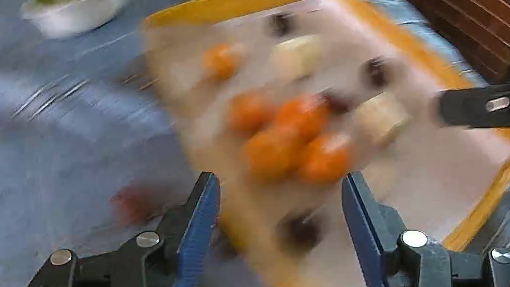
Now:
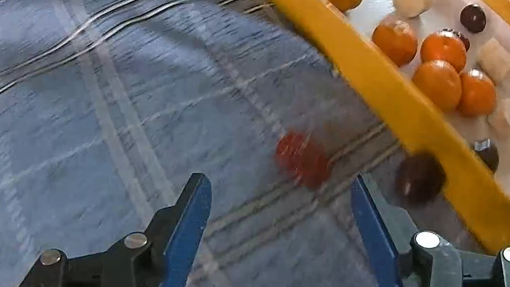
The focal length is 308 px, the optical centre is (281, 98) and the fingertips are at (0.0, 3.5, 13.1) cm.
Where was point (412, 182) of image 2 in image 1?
[219, 245]
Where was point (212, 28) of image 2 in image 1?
[107, 104]
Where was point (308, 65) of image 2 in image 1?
[165, 136]
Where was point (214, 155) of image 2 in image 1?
[82, 201]
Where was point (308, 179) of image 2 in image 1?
[139, 220]
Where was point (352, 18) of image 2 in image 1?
[224, 89]
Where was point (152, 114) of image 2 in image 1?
[56, 169]
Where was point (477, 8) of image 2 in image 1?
[378, 62]
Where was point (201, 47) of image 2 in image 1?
[95, 120]
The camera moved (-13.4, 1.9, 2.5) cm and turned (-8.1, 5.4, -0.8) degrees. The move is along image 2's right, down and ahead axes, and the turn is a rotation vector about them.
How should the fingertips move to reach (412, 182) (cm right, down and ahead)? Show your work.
Same point in image 1: (219, 245)
Lens distortion: too large to triangulate
Depth ≈ 15.1 cm
Right of the camera ≈ 7.1 cm
Down from the camera ≈ 4.5 cm
From the fingertips = (right, down, depth) - fingertips = (7.1, 4.5, 15.1) - (0.0, 3.5, 13.1) = (7.1, 1.0, 2.0) cm
Would the fingertips close on that exact spot? no
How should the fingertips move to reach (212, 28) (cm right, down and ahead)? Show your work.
Same point in image 1: (107, 104)
Lens distortion: too large to triangulate
Depth ≈ 19.7 cm
Right of the camera ≈ -4.6 cm
Down from the camera ≈ -4.7 cm
From the fingertips = (right, down, depth) - fingertips = (-4.6, -4.7, 19.7) - (0.0, 3.5, 13.1) = (-4.6, -8.2, 6.6) cm
Would the fingertips close on that exact spot? no
